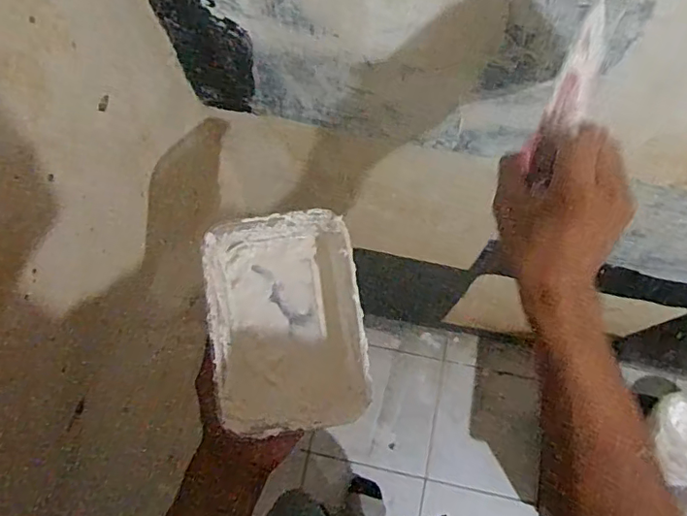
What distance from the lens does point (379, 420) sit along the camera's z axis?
138.2cm

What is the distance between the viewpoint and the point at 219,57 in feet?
1.773

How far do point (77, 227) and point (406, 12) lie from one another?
1.034 feet

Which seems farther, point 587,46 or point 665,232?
point 665,232

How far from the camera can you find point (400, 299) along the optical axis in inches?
56.73

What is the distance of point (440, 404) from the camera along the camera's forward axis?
136.1 centimetres

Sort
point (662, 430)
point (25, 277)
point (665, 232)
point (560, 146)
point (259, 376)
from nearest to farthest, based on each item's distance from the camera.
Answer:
point (560, 146) < point (25, 277) < point (259, 376) < point (665, 232) < point (662, 430)

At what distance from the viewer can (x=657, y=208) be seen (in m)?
0.636

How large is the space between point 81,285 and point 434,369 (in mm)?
1076

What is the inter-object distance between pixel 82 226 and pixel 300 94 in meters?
0.260

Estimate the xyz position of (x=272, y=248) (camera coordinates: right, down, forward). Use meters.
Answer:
(-0.062, -0.008, 0.472)

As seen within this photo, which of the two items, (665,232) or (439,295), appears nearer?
(665,232)

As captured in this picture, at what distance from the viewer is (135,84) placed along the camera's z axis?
47.9 centimetres

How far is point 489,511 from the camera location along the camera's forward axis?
3.960 ft

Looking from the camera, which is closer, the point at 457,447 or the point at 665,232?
the point at 665,232

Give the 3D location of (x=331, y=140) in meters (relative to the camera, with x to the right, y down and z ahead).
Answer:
(-0.015, -0.144, 0.659)

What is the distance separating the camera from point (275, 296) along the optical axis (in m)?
0.466

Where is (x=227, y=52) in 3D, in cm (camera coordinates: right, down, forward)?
(-11.5, -20.3, 53.5)

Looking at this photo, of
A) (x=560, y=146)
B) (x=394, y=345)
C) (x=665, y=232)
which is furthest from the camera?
(x=394, y=345)

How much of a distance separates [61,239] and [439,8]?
34.2cm

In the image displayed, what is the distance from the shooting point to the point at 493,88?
496 mm

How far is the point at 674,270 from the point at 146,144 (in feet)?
2.437

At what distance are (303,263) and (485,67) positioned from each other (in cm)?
23.5
